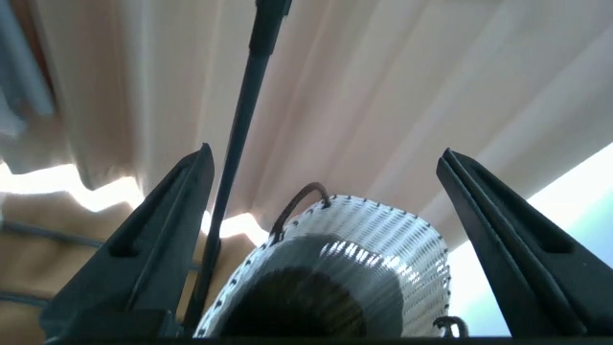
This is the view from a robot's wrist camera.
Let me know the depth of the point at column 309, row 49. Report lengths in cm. 56.5 cm.
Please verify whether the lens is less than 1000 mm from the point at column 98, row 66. Yes.
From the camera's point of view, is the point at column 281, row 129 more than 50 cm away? Yes.
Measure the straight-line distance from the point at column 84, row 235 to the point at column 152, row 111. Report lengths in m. 0.358 m.
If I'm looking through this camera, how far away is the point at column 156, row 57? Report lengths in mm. 551 mm.
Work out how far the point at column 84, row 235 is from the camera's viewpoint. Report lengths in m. 0.736 m.
